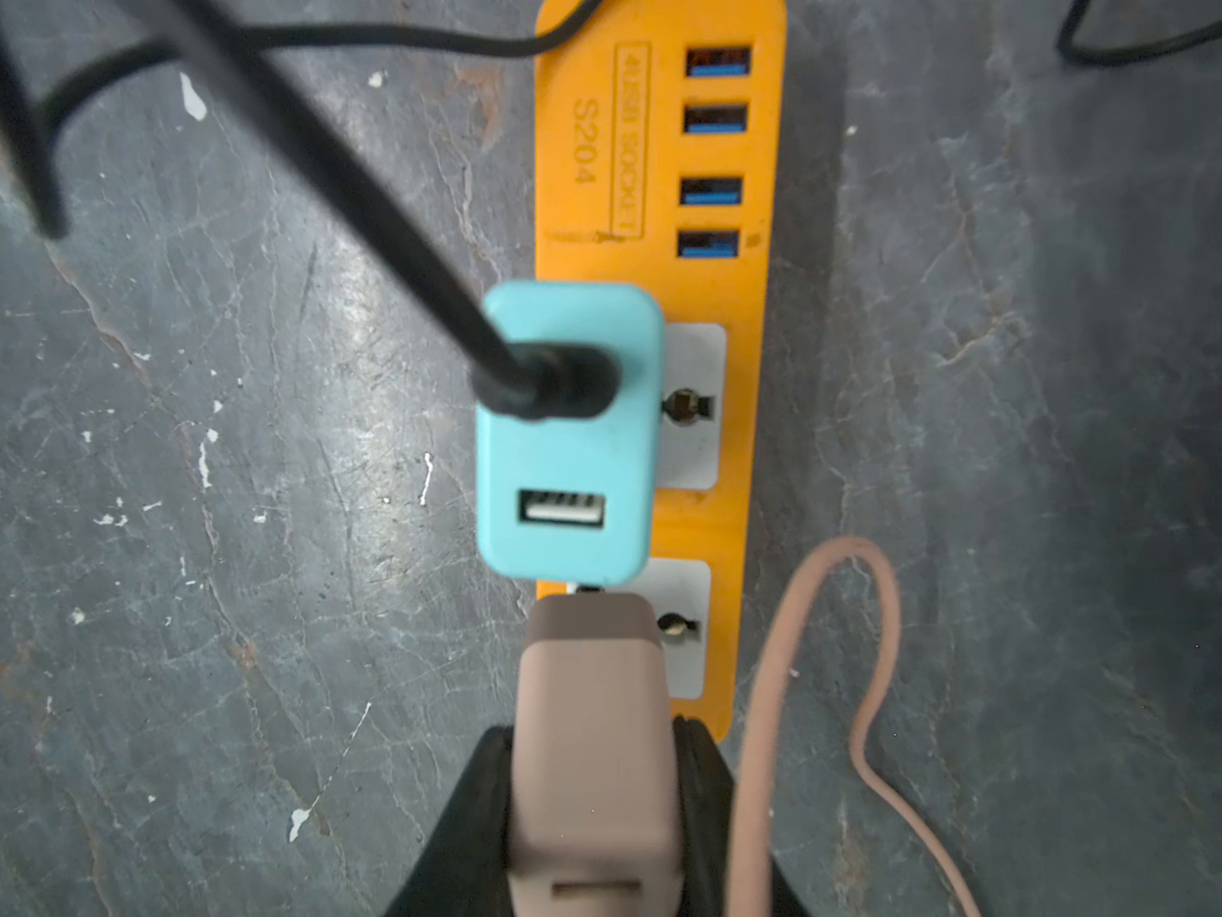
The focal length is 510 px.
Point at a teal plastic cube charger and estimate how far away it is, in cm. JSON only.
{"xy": [568, 472], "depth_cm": 7.1}
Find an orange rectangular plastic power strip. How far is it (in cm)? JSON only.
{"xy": [619, 150], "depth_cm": 10.4}
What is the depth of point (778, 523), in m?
0.145
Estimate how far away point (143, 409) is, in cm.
16.2
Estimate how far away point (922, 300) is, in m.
0.130
